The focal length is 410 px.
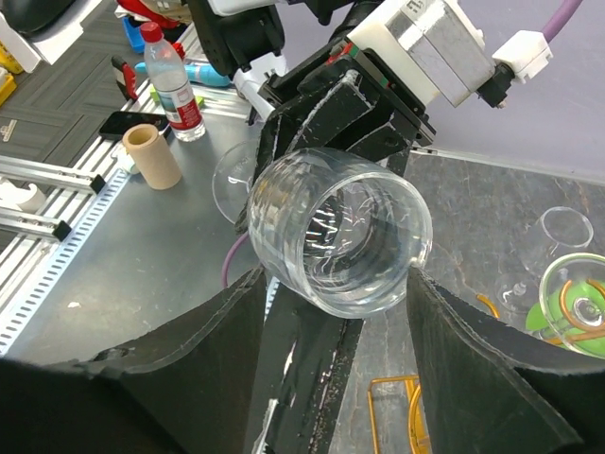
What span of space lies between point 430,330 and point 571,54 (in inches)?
27.37

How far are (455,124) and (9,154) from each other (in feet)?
7.09

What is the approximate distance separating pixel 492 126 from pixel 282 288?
505 mm

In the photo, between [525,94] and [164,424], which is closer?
[164,424]

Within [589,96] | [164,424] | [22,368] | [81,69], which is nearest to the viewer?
[22,368]

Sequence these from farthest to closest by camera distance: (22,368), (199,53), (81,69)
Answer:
(81,69), (199,53), (22,368)

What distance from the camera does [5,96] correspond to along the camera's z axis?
2344 millimetres

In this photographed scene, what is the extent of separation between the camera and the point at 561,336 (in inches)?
8.94

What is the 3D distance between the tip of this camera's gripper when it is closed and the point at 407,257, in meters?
0.04

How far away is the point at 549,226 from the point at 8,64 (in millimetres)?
2887

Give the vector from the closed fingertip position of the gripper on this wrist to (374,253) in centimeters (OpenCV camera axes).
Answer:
(1.9, -0.6, 2.4)

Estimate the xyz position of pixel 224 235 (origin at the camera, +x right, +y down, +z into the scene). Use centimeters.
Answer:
(-13.1, 1.5, 71.0)

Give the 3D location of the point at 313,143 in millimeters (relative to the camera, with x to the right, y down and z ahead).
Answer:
(7, -48, 235)

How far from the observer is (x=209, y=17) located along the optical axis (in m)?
0.47

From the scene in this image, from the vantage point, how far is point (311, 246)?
0.18m

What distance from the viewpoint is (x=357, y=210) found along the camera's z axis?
0.572 ft

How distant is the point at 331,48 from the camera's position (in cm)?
21.9

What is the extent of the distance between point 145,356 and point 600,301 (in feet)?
0.89

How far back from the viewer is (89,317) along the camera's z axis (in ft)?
2.13

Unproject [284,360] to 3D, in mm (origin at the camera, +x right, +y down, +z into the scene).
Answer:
(-25, 188, 578)

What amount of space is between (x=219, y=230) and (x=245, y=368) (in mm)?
616

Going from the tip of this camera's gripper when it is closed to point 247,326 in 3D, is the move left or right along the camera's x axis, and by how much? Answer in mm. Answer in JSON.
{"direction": "left", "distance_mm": 28}

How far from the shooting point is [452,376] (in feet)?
0.28

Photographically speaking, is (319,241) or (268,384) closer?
(319,241)

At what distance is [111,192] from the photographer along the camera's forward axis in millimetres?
792

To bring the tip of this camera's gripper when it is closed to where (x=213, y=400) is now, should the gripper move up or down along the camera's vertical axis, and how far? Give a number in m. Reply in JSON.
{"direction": "down", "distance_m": 0.020}

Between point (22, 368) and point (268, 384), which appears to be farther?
point (268, 384)
